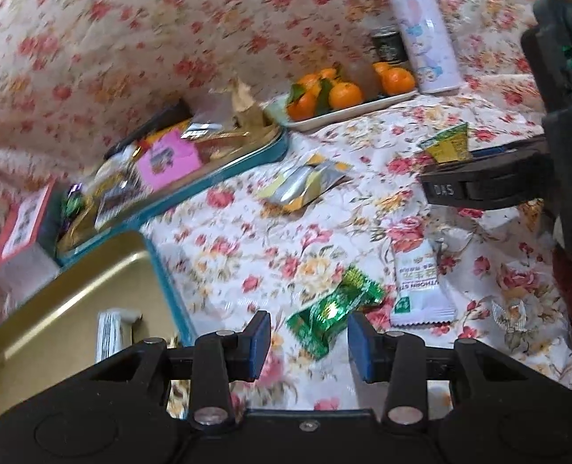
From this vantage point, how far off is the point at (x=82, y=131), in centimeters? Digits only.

42.0

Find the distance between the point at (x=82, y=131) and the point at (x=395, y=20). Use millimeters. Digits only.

505

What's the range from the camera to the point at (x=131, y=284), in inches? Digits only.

10.7

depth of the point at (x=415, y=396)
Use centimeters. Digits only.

6.3

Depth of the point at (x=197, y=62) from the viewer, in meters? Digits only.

0.409

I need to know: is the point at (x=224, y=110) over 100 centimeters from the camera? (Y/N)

N

